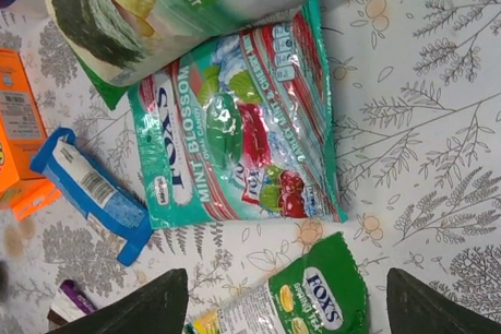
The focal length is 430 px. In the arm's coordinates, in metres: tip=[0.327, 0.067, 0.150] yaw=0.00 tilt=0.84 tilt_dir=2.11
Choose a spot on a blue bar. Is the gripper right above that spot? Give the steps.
Blue bar: at (93, 191)
Where the gripper would land: (398, 220)
Offset right in the image ≈ -0.258 m
Offset up in the image ≈ 0.007 m
Image right, in the arm's axes = (cos(yaw), sin(yaw)) = (cos(0.00), sin(0.00)) = (1.000, 0.000)
Image up, in the arm's axes = (-sin(yaw), cos(yaw)) = (0.000, 1.000)
Move = offset right * image right + offset up * image up = -0.258 * (1.000, 0.000) + 0.007 * (0.000, 1.000) = (-0.258, 0.007) m
Target = tip + move = (0.327, 0.067) + (-0.258, 0.007) = (0.069, 0.074) m
Length of the move = sqrt((-0.258)^2 + 0.007^2) = 0.258 m
Lined up (within 0.02 m)? 0.258 >= 0.02, so no
